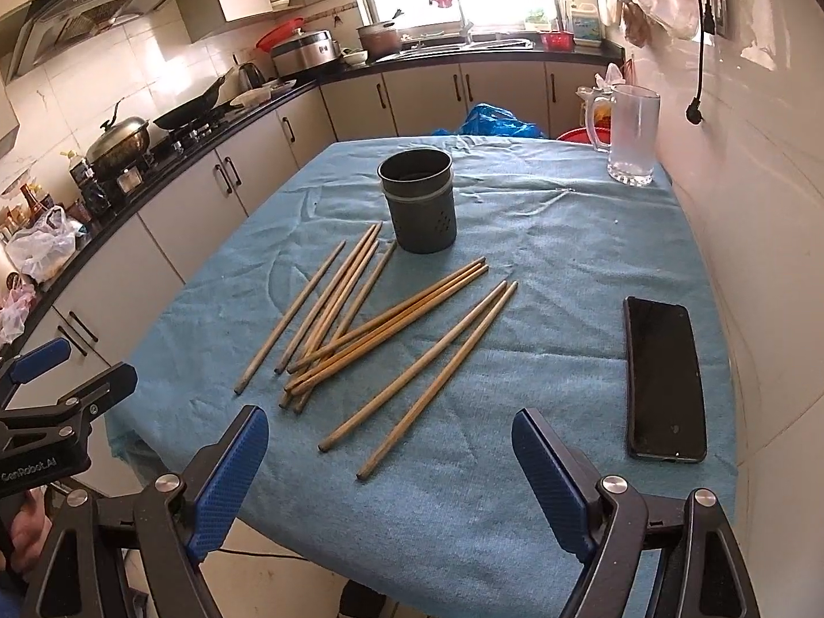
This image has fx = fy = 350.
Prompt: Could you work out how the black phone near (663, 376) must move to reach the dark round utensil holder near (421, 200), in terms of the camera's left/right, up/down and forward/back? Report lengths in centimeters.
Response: Left: 19.8 centimetres / up: 16.9 centimetres / forward: 12.3 centimetres

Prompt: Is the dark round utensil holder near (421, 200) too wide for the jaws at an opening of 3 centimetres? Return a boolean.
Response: True

